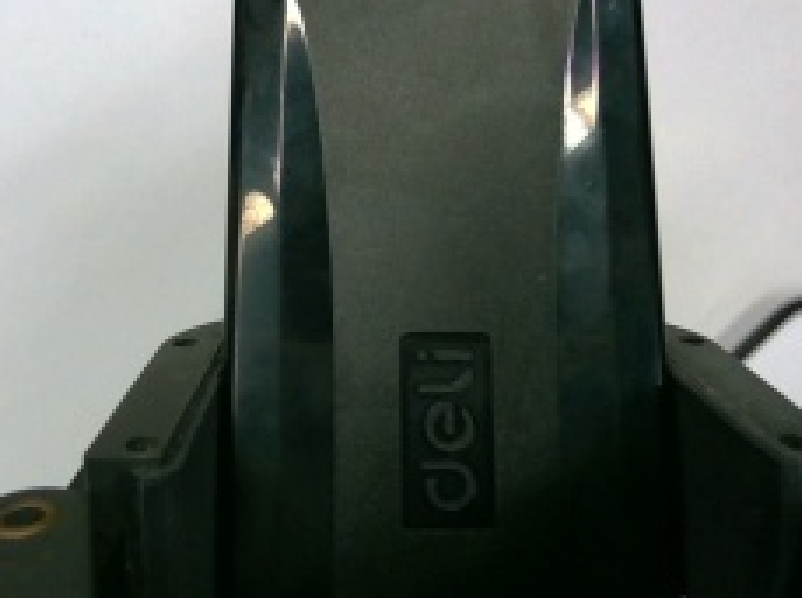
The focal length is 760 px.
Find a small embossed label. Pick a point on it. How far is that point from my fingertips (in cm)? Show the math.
Where the fingertips would meet: pixel (432, 372), depth ≈ 11.4 cm
Small embossed label: pixel (443, 358), depth ≈ 7.7 cm
Forward = object depth − fingertip depth = 7.7 − 11.4 = -3.7 cm
Right of the fingertips ≈ -0.2 cm
Down from the fingertips ≈ -0.4 cm
Distance = √(forward² + right² + down²) = √((-3.7)² + (-0.2)² + (-0.4)²) = 3.7 cm
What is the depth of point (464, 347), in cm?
7.7
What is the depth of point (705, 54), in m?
0.22
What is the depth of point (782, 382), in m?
0.18
